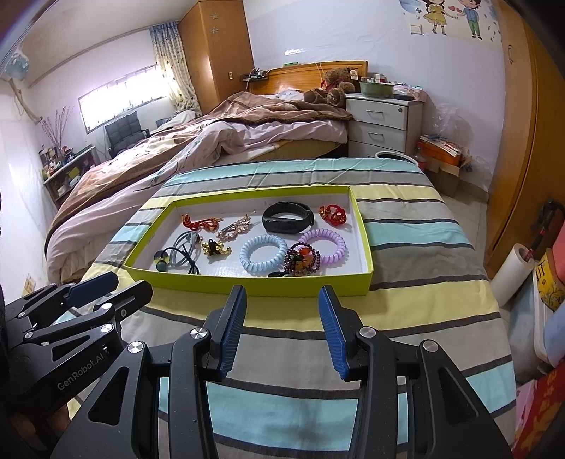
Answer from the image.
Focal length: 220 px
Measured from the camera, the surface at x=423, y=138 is 108 cm away.
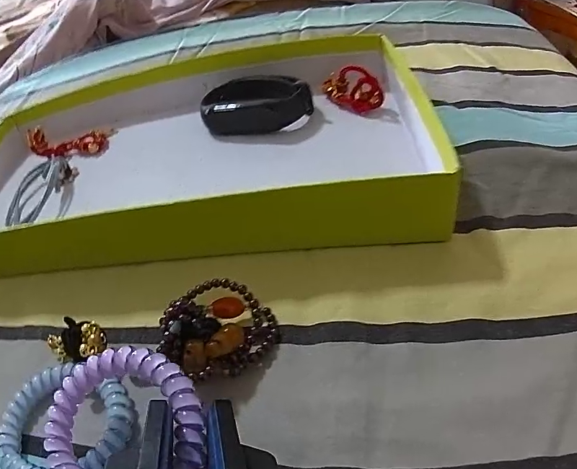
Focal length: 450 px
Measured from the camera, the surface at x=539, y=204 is 18 cm away.
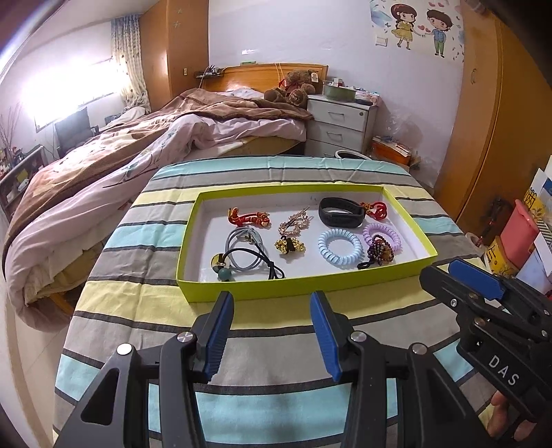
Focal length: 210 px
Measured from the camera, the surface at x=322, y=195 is 30 cm away.
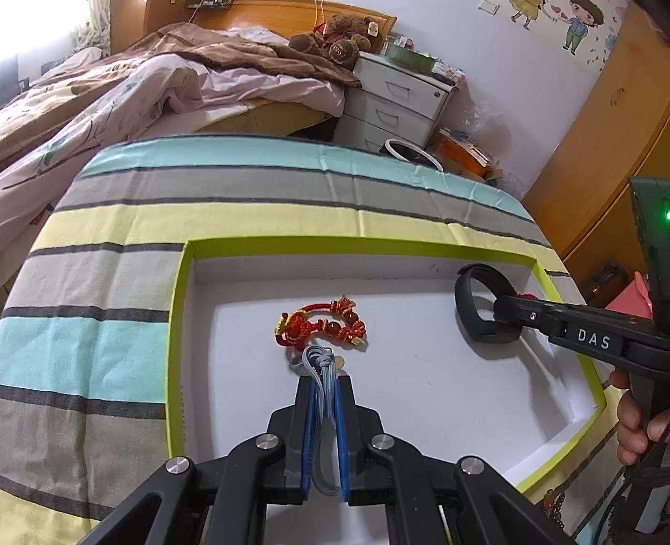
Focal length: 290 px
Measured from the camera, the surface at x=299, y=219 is 21 cm away.
